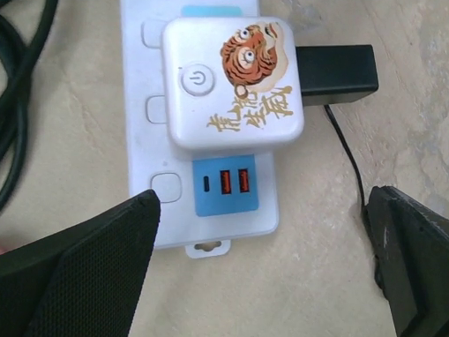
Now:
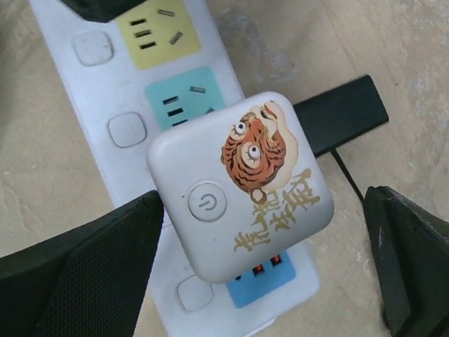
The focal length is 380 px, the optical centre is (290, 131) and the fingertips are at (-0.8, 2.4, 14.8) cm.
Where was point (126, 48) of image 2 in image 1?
out of view
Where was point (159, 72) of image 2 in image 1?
out of view
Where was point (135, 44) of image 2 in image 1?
out of view
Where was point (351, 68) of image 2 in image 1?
[371, 26]
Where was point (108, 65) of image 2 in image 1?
out of view
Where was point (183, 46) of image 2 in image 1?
out of view
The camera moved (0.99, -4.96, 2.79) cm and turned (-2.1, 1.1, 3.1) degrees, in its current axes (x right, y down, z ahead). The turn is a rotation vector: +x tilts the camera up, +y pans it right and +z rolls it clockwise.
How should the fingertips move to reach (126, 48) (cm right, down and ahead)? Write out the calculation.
Same point in image 1: out of view, so can't triangulate
Depth: about 18.1 cm
Right of the camera = (x - centre x) * depth / focal length = (126 - 290) * 18.1 / 380 = -7.8 cm
Down from the camera = (y - centre y) * depth / focal length = (48 - 131) * 18.1 / 380 = -4.0 cm
From the fingertips = (right, down, depth) - fingertips = (-7.8, -4.0, 18.1) - (-0.8, 2.4, 14.8) = (-7.0, -6.4, 3.3) cm
Between the fingers? no
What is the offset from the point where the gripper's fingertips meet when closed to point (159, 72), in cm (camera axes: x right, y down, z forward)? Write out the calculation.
Same point in image 1: out of view, so can't triangulate
Depth: about 18.4 cm
Right of the camera = (x - centre x) * depth / focal length = (159 - 290) * 18.4 / 380 = -6.3 cm
Down from the camera = (y - centre y) * depth / focal length = (72 - 131) * 18.4 / 380 = -2.9 cm
From the fingertips = (right, down, depth) - fingertips = (-6.3, -2.9, 18.4) - (-0.8, 2.4, 14.8) = (-5.5, -5.3, 3.6) cm
Between the fingers? no
